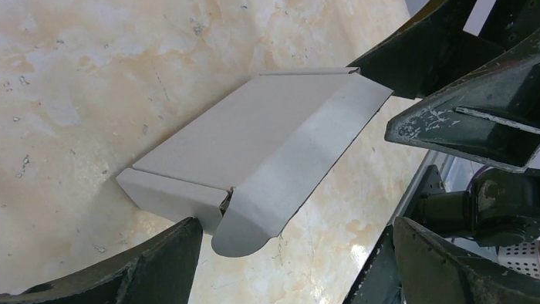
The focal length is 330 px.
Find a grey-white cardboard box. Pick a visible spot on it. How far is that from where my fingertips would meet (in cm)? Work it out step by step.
Where the fingertips would meet: pixel (296, 225), depth: about 14.9 cm
Grey-white cardboard box: pixel (258, 150), depth: about 15.2 cm
Forward = object depth - fingertip depth = 15.2 - 14.9 = 0.3 cm
Right of the fingertips: about -1.7 cm
Down from the fingertips: about -3.4 cm
Distance = sqrt(forward^2 + right^2 + down^2) = sqrt(0.3^2 + (-1.7)^2 + (-3.4)^2) = 3.8 cm
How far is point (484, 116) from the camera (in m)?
0.164
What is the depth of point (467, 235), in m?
0.415
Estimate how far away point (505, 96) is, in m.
0.164
